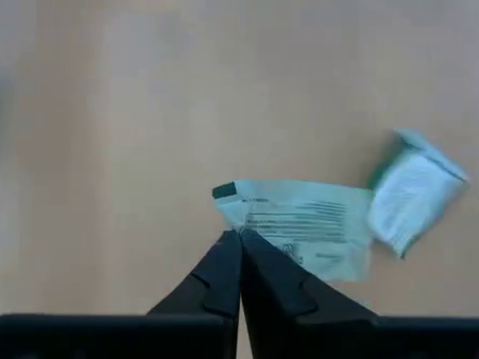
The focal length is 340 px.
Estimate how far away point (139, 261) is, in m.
0.170
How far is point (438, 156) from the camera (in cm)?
15.9
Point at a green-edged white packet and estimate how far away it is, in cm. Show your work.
Position in the image: (420, 180)
Endpoints: (379, 169), (438, 219)
Size in pixels = sqrt((438 - 379)**2 + (219 - 169)**2) = 77 px
True size ~ 3.4 cm
Distance = focal length * true size / size in pixels = 340 * 3.4 / 77 = 15.0 cm
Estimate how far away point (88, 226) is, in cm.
17.5
